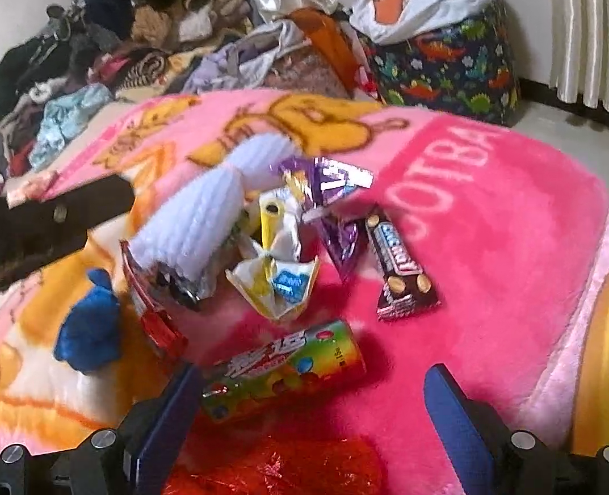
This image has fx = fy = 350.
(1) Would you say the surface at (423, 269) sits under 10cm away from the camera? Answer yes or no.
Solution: no
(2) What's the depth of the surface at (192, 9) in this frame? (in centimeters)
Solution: It's roughly 127.7cm from the lens.
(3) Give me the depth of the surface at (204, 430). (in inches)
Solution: The depth is 6.2in.
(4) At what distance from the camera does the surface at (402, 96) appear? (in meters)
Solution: I'd estimate 1.096m.
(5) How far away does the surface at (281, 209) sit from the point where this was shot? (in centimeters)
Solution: Around 21.7cm.
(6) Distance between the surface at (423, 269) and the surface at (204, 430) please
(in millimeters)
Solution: ~149mm
